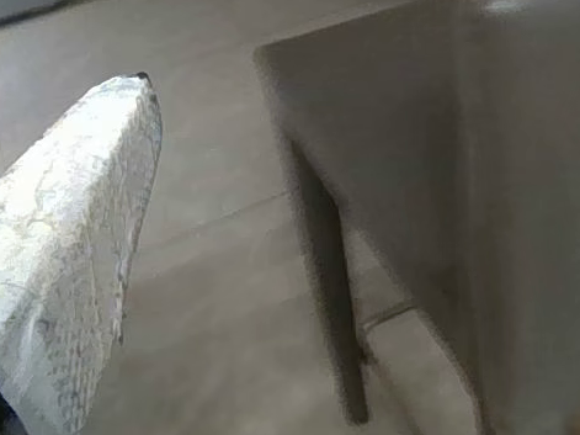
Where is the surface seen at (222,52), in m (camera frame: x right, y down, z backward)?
(-0.152, -0.390, -1.894)

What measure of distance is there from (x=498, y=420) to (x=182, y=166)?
1.226m

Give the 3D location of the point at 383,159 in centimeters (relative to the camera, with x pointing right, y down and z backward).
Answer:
(6.5, -4.0, -54.4)

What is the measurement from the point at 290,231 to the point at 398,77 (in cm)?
76.7

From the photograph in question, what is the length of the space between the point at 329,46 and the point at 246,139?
945 mm

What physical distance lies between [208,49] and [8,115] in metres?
0.467

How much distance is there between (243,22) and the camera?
1.978 m

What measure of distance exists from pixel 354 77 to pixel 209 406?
0.635 meters

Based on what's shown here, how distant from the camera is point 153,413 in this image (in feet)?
3.723

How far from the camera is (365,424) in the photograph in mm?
1047

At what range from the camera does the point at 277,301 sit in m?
1.243

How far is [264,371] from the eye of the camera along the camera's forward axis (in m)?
1.146

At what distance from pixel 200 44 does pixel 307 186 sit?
127.5 centimetres

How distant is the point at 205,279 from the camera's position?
131.7cm

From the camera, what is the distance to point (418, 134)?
558mm

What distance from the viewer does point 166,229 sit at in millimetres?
1435

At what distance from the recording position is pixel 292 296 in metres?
1.246

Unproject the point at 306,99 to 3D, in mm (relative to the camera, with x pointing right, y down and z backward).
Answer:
(14, -93, -624)

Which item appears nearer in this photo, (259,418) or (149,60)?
(259,418)
